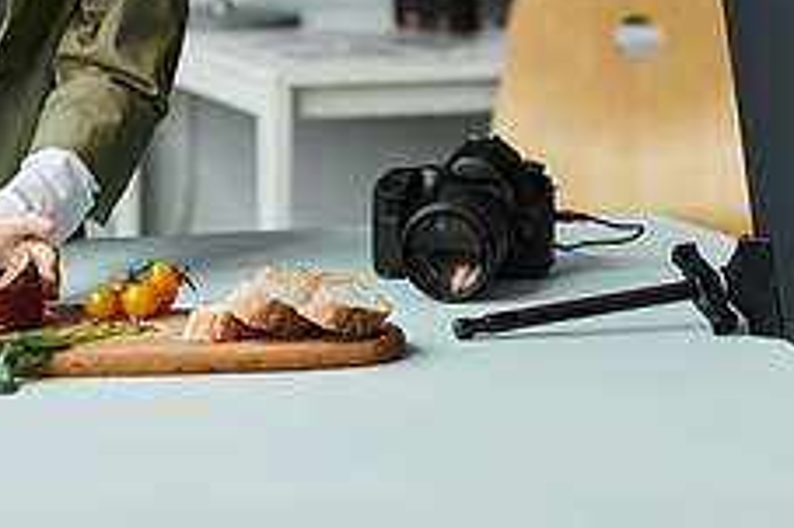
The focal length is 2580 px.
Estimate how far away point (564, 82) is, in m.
3.371
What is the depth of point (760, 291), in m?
2.124
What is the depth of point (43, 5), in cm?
259.2
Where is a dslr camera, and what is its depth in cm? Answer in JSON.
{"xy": [463, 222], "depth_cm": 225.8}
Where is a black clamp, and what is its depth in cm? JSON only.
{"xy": [694, 288], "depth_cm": 217.3}
